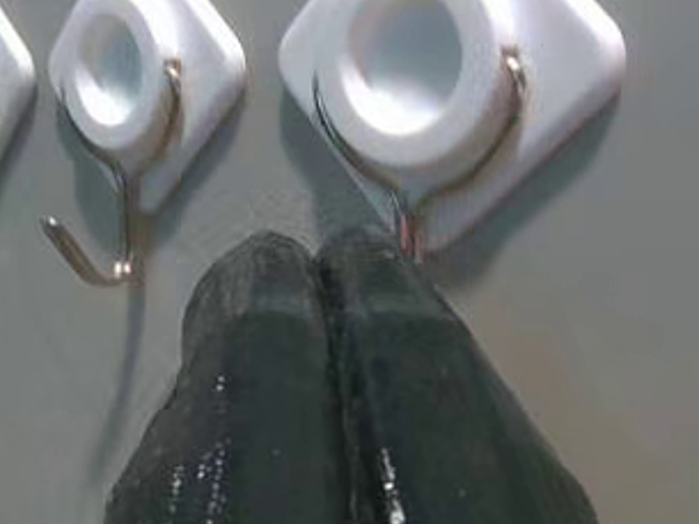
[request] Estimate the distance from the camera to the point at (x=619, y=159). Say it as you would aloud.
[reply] Eleven centimetres
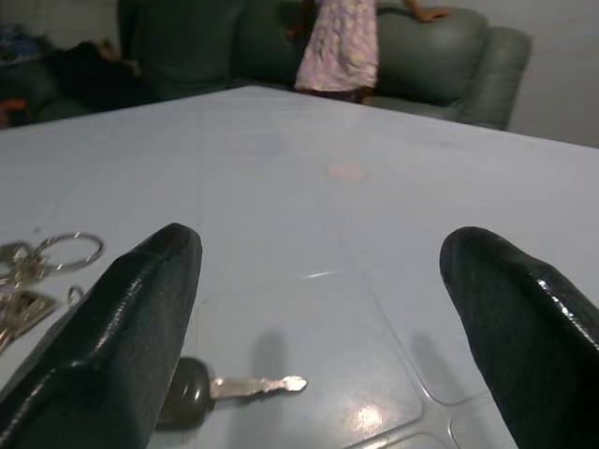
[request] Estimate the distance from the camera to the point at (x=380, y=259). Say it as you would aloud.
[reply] Twenty-nine centimetres
